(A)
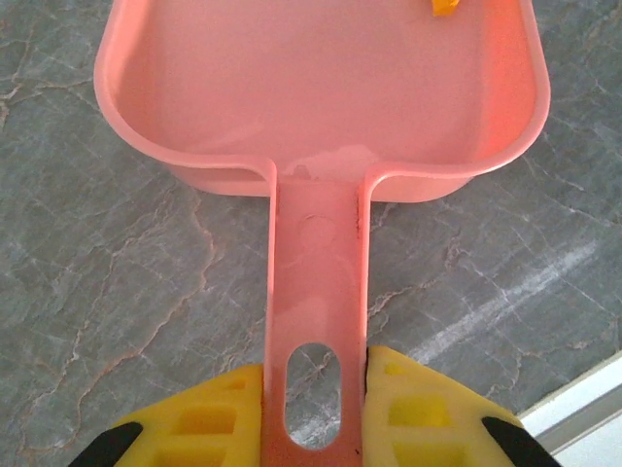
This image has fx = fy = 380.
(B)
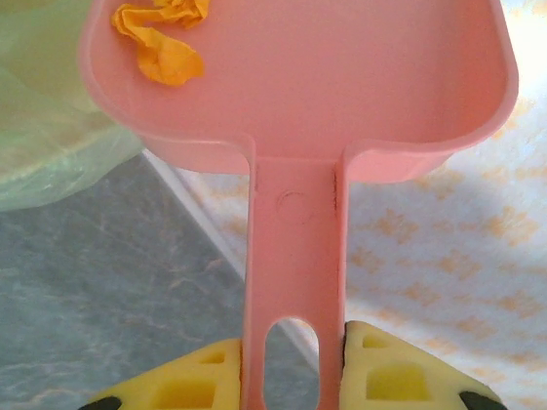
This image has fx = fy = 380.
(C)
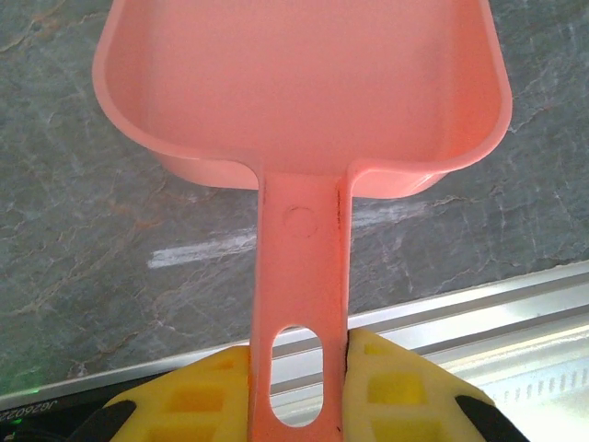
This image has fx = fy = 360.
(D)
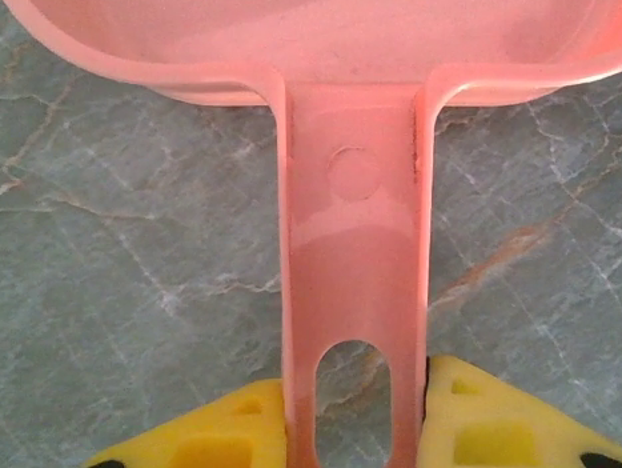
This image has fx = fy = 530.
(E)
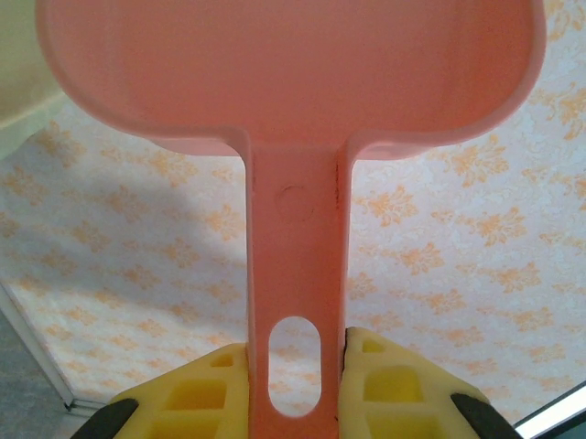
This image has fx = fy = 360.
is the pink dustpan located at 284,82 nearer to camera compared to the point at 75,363 yes
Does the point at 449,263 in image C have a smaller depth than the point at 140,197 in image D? no
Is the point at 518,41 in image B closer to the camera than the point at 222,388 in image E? no
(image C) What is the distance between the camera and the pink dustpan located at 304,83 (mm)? 130
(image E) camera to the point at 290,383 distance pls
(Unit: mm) 710
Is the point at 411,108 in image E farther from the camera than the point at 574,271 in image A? no
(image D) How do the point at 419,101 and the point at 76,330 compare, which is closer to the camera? point at 419,101
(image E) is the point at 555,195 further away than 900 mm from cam no
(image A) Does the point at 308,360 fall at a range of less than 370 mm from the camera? yes
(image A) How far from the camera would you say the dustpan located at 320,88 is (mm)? 150
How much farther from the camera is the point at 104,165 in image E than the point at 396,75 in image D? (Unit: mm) 283
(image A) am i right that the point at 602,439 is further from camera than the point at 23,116 no
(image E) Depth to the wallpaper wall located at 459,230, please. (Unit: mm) 407
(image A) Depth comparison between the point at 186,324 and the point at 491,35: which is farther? point at 186,324
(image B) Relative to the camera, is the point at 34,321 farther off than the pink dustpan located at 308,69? yes
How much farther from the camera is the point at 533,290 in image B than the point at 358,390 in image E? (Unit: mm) 376
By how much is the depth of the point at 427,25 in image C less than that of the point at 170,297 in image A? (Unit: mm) 30
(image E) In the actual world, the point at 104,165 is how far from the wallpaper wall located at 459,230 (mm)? 406
